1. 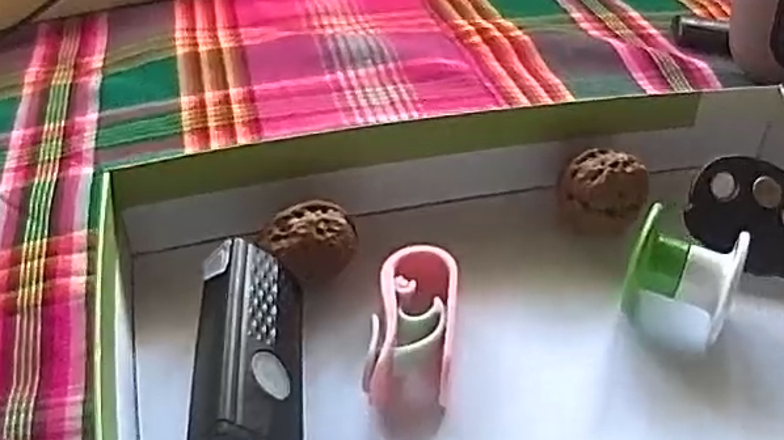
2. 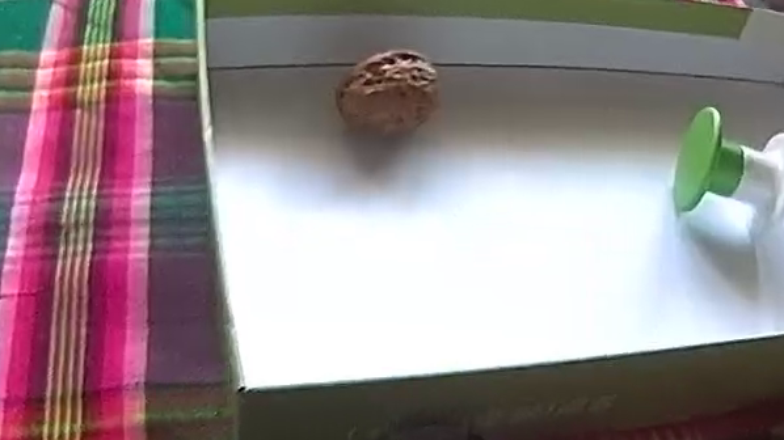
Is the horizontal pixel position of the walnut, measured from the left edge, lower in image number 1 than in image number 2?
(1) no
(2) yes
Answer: 1
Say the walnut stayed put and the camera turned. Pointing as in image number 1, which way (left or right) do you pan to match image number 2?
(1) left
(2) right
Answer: 2
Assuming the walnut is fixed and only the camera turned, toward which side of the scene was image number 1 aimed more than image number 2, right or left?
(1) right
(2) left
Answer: 2
